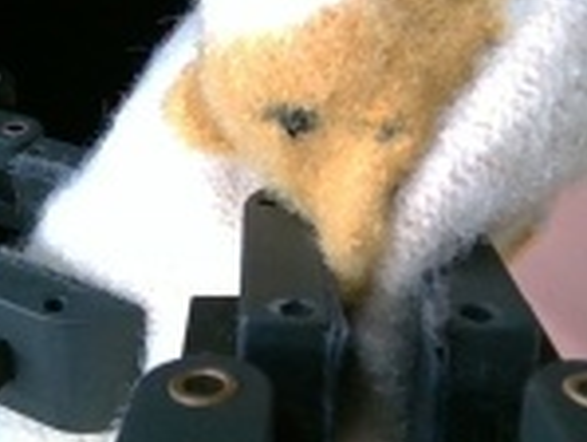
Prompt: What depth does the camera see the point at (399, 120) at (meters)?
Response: 0.095 m

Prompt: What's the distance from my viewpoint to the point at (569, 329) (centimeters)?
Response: 30.3 cm

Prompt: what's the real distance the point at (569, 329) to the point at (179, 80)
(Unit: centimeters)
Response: 22.3 cm

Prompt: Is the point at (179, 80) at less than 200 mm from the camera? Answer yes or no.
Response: yes

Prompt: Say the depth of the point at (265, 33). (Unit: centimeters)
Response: 9.6 cm

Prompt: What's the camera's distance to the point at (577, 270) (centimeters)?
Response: 31.0 cm

